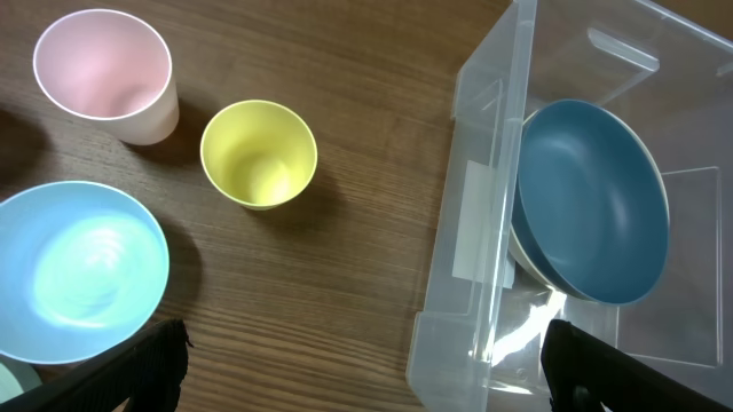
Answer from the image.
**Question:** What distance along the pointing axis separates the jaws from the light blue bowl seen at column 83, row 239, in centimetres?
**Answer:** Roughly 17.2 cm

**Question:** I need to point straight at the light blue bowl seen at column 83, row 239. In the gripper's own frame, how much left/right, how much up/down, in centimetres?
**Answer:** Left 21.9 cm, down 7.5 cm

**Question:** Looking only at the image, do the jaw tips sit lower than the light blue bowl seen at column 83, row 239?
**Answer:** Yes

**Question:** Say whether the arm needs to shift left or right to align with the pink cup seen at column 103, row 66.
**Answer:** Left

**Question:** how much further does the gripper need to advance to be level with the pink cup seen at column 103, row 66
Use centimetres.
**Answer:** Roughly 22.5 cm

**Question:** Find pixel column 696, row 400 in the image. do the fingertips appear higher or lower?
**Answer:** Higher

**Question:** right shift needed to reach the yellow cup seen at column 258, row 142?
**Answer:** No

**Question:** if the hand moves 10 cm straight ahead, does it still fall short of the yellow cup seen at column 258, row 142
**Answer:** Yes

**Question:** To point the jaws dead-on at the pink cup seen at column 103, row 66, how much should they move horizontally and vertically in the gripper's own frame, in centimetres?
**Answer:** Left 19.9 cm, up 4.5 cm

